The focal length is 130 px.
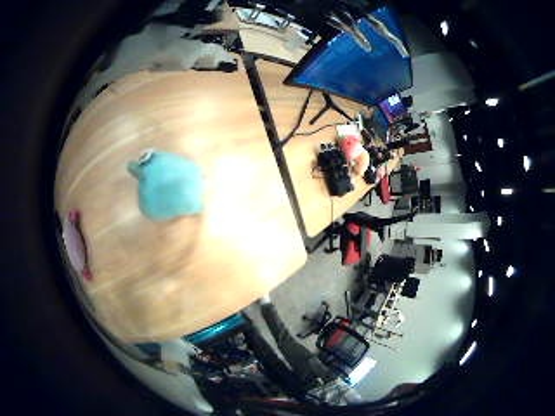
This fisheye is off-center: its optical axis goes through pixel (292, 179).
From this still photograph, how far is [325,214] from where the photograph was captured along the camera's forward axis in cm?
51.5

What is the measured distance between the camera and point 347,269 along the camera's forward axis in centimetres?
178.0

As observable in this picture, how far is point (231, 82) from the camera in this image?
0.277 m

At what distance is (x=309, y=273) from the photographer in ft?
4.315

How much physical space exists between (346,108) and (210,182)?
884 millimetres

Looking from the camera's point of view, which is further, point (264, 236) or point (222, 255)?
point (264, 236)

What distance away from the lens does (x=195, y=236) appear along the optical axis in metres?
0.222

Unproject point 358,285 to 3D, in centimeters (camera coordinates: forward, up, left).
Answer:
(203.3, -191.8, -139.5)

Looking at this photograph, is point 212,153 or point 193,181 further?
point 212,153

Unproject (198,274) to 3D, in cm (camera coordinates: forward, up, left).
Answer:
(21.2, -18.6, 19.9)

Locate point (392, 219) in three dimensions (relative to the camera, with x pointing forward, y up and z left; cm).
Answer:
(78.4, -21.5, -77.1)

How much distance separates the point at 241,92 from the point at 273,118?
0.136 m

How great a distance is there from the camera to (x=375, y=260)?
252.6 centimetres

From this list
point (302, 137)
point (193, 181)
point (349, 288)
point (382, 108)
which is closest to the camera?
point (193, 181)

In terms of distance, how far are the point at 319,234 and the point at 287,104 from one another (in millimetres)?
1354

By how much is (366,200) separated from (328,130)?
7.080 feet

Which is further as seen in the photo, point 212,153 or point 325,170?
point 325,170

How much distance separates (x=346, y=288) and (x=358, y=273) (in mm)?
423

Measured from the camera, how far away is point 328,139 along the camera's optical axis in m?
0.570

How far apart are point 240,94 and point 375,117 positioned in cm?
101.0

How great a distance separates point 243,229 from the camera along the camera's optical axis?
0.934ft

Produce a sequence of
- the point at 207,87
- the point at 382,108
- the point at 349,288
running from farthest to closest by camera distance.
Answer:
the point at 349,288 → the point at 382,108 → the point at 207,87

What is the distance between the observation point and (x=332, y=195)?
52.9 centimetres
